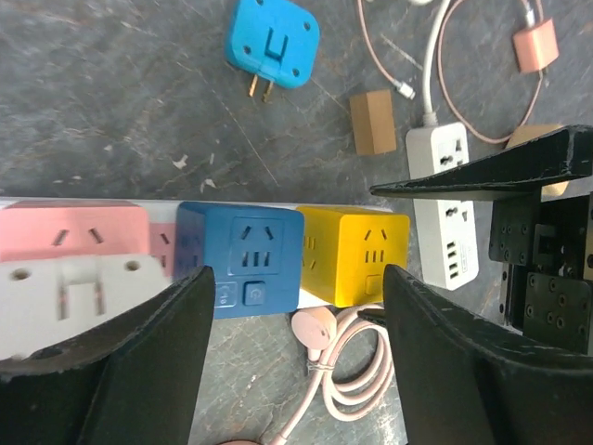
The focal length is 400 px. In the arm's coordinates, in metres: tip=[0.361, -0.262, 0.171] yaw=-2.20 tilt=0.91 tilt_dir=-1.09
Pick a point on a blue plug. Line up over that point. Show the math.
Blue plug: at (241, 255)
Spot straight below the gripper: (232, 248)
Offset right in the picture ≈ 0.004 m
Offset up in the picture ≈ -0.004 m
Picture right, in the arm's axes = (cos(yaw), sin(yaw)) = (cos(-2.20), sin(-2.20)) = (-0.589, -0.808)
Picture up, in the arm's axes = (-sin(yaw), cos(yaw)) = (0.808, -0.589)
Move = offset right · picture right + offset up · picture up = 0.004 · (-0.589, -0.808) + (-0.004) · (0.808, -0.589) = (-0.006, -0.001) m
New position = tip + move = (0.361, -0.262) + (-0.006, -0.001) = (0.355, -0.263) m
Distance to move = √((-0.006)² + (-0.001)²) = 0.006 m
Already lined up (within 0.02 m)? 0.006 < 0.02, so yes
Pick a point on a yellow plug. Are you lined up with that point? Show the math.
Yellow plug: at (357, 255)
Spot straight below the gripper: (232, 248)
Offset right in the picture ≈ 0.083 m
Offset up in the picture ≈ -0.012 m
Picture right, in the arm's axes = (cos(yaw), sin(yaw)) = (cos(-2.20), sin(-2.20)) = (-0.589, -0.808)
Picture up, in the arm's axes = (-sin(yaw), cos(yaw)) = (0.808, -0.589)
Move = offset right · picture right + offset up · picture up = 0.083 · (-0.589, -0.808) + (-0.012) · (0.808, -0.589) = (-0.059, -0.060) m
New position = tip + move = (0.361, -0.262) + (-0.059, -0.060) = (0.302, -0.322) m
Distance to move = √((-0.059)² + (-0.060)²) = 0.084 m
Lined up (within 0.02 m)? 0.084 ≥ 0.02, so no
